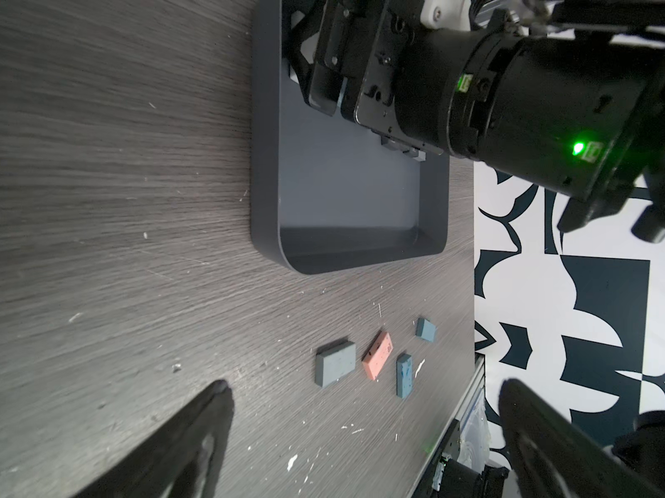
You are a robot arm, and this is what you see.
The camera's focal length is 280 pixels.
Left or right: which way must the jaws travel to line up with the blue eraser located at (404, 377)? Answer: right
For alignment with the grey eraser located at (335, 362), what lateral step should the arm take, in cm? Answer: left: 2.3 centimetres
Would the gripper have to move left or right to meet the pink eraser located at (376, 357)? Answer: right
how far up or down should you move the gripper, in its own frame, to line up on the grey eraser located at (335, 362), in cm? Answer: down: 11.9 centimetres
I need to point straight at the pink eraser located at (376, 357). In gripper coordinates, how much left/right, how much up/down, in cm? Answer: right: 1.8 centimetres / down: 16.0 centimetres
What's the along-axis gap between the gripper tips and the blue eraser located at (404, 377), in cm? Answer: 18.6 centimetres
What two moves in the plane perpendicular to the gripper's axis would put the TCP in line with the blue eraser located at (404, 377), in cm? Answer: right: 5.8 centimetres / down: 22.7 centimetres
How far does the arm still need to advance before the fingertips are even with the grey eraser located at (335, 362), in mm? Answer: 116 millimetres
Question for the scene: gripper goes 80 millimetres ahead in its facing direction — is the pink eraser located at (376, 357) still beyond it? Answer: yes
